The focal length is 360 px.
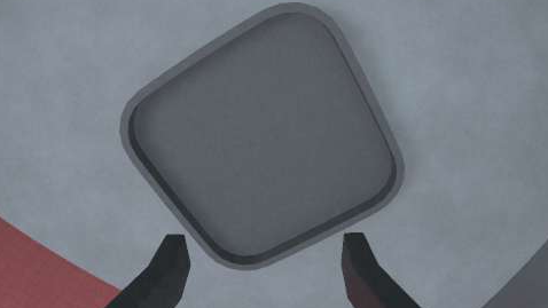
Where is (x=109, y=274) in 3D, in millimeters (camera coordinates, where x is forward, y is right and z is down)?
(248, -127, 91)

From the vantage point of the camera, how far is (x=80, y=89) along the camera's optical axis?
0.194 meters

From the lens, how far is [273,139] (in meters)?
0.206

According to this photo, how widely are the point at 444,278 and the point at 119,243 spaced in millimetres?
252

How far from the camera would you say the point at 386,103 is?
20.2 cm

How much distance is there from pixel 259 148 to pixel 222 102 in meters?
0.034

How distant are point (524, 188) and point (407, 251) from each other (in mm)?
105

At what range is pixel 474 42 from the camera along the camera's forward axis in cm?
18.7

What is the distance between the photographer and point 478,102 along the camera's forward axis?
0.202 meters

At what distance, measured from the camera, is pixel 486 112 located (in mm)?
204

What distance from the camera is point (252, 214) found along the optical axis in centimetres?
22.5

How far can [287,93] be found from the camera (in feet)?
0.644

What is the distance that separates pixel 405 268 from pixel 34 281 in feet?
2.021

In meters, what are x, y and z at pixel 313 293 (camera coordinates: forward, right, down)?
(0.257, 0.029, 0.105)
